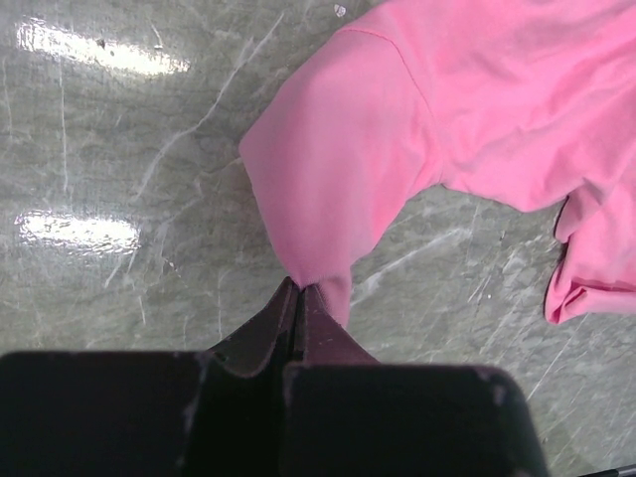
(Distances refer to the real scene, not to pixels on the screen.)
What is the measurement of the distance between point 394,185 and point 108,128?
0.167 meters

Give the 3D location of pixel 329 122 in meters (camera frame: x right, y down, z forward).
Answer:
(0.007, -0.064, 0.209)

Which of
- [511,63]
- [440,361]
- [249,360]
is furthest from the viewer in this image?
[440,361]

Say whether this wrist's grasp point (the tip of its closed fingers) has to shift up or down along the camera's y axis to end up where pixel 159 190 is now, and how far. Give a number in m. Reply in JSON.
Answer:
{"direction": "up", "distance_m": 0.047}

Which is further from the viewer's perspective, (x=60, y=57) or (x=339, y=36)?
(x=339, y=36)

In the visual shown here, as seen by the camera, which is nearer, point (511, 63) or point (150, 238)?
point (150, 238)

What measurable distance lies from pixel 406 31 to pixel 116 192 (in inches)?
7.53

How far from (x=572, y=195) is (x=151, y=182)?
0.328 m

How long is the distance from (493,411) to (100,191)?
0.227m

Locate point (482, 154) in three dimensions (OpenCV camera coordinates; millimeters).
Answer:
(121, -63, 281)

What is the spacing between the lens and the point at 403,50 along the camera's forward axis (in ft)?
0.761

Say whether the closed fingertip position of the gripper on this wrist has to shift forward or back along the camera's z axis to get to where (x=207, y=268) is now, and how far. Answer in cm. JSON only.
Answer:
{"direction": "forward", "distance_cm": 9.6}

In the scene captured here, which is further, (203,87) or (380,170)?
(380,170)

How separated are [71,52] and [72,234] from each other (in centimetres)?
9.3

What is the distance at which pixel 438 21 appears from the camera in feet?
0.763

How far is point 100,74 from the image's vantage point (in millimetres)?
193

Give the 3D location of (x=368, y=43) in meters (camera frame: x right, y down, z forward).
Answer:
(0.030, -0.114, 0.222)

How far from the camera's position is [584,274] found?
1.190 feet

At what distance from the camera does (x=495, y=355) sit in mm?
369

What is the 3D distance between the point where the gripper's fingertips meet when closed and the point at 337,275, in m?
0.015

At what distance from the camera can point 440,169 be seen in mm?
272

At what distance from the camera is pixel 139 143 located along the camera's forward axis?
0.209 m

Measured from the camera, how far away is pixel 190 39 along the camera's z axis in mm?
201

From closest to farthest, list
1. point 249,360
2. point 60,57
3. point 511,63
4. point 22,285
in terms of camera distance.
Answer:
point 249,360
point 60,57
point 22,285
point 511,63

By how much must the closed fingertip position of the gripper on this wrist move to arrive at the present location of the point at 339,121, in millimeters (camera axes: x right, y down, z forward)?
(18, -83, 63)

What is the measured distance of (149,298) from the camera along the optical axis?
23.9 cm

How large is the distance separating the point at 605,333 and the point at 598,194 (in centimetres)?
19.2
